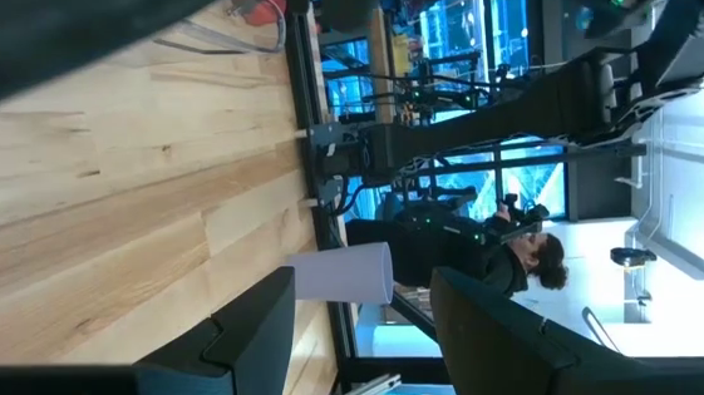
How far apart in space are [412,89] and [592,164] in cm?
334.4

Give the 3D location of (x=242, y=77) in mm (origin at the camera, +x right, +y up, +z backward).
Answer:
(-125, 138, -462)

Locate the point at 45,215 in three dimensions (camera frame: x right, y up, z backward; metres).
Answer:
(-0.167, -0.009, -0.212)

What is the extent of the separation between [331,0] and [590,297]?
16.855ft

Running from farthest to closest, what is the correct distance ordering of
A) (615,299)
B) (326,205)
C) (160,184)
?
1. (615,299)
2. (326,205)
3. (160,184)

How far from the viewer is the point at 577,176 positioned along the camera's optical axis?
14.658ft

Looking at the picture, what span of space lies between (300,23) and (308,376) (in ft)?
1.732

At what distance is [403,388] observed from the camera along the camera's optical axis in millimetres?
679

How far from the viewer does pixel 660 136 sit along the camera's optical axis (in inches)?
158.35

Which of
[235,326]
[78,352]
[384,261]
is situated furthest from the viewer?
[384,261]

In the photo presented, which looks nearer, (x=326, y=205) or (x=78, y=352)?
(x=78, y=352)

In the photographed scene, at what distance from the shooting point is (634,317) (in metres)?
4.351

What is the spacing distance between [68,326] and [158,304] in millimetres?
75

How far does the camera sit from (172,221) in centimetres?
31.7

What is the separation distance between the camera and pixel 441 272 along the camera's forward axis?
10.3cm

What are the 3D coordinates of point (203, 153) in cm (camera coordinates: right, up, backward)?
(-13.6, 4.0, -36.9)

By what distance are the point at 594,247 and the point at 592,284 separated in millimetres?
394

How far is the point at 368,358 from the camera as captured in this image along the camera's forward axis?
0.707 meters

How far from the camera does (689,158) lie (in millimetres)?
3676

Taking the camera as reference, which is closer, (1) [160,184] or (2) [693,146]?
(1) [160,184]

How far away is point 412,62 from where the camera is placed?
2.168 meters

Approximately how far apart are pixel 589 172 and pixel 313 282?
4.724m

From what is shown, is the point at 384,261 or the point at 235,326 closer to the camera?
the point at 235,326
